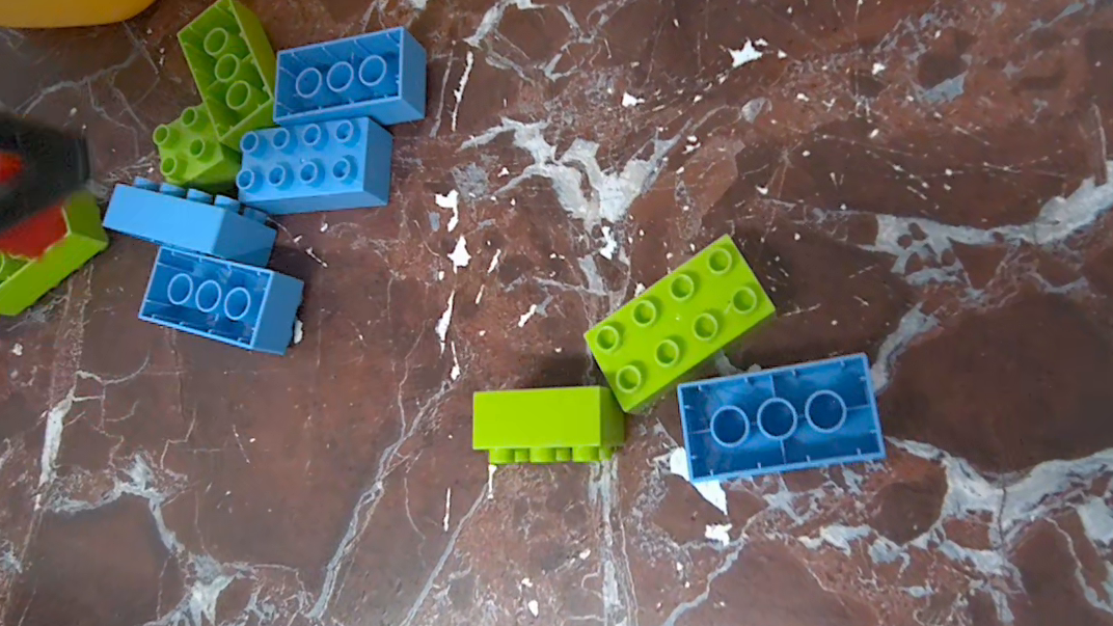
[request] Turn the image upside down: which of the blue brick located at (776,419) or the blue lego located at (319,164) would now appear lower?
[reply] the blue lego
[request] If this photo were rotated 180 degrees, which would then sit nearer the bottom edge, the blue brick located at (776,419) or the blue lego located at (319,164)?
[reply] the blue lego
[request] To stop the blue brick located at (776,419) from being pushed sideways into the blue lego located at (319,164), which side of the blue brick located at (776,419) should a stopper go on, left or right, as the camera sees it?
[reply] left
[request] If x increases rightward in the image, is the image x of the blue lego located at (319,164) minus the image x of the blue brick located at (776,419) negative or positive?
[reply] negative
